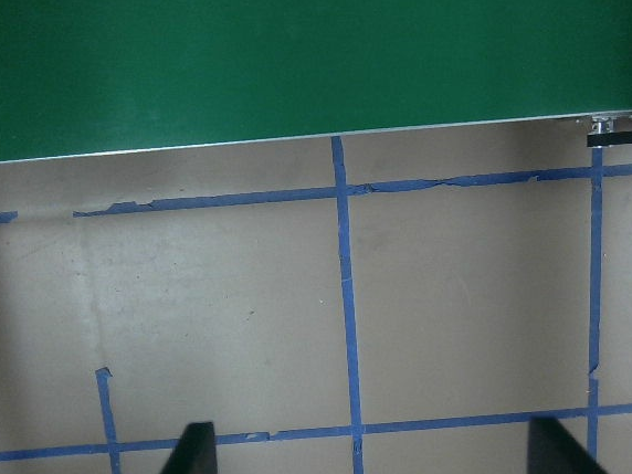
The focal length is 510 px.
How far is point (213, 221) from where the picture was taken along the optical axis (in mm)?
495

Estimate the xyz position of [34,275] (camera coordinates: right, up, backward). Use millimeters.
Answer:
(-274, -38, -507)

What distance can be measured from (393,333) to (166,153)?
11.07 inches

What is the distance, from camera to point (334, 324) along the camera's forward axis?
509 mm

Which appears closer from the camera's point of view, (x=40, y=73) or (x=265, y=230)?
(x=40, y=73)

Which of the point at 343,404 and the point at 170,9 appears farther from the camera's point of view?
the point at 343,404

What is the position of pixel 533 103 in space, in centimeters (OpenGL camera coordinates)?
(17.0, 10.5, -39.6)

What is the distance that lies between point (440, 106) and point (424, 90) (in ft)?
0.058

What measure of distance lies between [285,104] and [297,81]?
2.0 centimetres

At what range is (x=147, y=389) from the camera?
0.524m

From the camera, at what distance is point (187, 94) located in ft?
1.314

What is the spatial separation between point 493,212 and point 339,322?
0.184 metres

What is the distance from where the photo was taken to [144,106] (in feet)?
1.322

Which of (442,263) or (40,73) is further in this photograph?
(442,263)

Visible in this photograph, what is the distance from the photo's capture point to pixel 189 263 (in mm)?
502

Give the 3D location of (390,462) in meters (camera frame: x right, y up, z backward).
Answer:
(0.078, -0.237, -0.531)

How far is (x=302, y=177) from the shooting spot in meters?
0.486

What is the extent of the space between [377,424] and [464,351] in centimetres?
11.8

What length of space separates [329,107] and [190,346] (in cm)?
27.6

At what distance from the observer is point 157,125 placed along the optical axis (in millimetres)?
404

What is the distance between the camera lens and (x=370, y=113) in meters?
0.399
